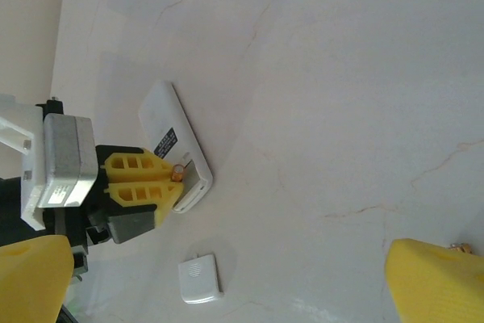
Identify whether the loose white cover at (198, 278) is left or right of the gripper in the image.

left

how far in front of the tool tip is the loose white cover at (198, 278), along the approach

115 mm

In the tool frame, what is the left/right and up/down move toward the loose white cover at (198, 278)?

left: 24 mm, down: 152 mm

